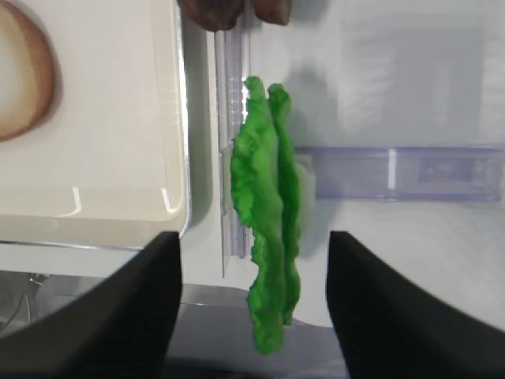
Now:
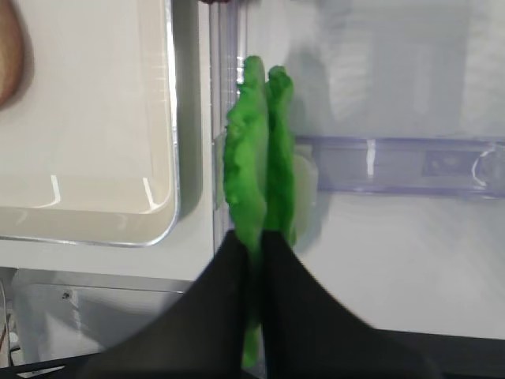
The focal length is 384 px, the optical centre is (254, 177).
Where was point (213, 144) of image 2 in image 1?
[220, 155]
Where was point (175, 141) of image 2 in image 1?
[186, 154]
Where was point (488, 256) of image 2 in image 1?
[486, 258]
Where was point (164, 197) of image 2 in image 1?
[177, 204]
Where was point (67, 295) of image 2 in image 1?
hidden
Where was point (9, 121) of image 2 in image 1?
[40, 139]
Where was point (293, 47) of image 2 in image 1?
[293, 67]
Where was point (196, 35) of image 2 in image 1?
[205, 59]
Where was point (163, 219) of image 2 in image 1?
[176, 224]
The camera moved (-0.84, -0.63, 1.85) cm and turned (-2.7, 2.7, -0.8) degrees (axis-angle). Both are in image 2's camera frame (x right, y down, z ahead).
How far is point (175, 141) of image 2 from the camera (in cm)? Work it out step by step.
In image 1: (186, 154)
Lens distortion: small
Corrected for the turn = (186, 154) rotated by (2.7, -2.7, 0.8) degrees = (167, 134)
Shift in x = 167 - 175 = -8 px, too small to triangulate
Estimated depth ≈ 21.0 cm
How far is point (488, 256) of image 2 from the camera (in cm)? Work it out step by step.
In image 1: (486, 258)
Lens distortion: small
Corrected for the turn = (486, 258) rotated by (2.7, -2.7, 0.8) degrees = (459, 240)
Shift in x = 459 - 488 = -29 px
Pixels from centre = 459 - 254 = 205 px
Depth = (focal length × move right - pixels from centre × move ahead) / shift = (384 × (-0.84) - 205 × 1.85) / (-29) = (-322.56 - 379.25) / (-29) = -701.81 / (-29) = 24.2 cm
